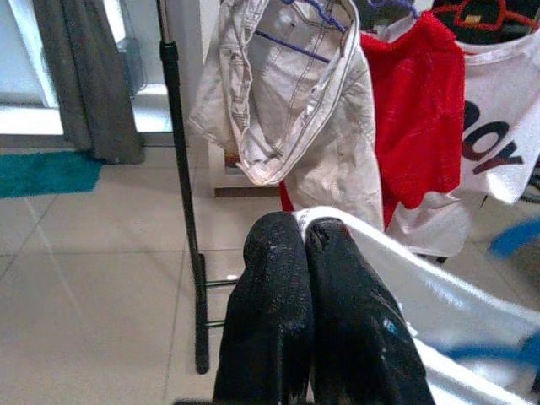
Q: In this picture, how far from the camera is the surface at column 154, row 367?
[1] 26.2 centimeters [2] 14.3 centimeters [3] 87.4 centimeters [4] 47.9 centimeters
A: 3
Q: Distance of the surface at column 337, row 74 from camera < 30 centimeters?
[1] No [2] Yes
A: 1
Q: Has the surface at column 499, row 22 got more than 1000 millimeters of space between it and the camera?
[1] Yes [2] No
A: 2
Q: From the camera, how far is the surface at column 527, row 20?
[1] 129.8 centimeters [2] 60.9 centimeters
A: 2
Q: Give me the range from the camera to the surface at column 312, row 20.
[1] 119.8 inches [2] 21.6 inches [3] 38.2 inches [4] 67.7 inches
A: 2
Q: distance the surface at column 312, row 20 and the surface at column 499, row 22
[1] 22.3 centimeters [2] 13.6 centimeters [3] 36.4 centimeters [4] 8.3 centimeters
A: 3
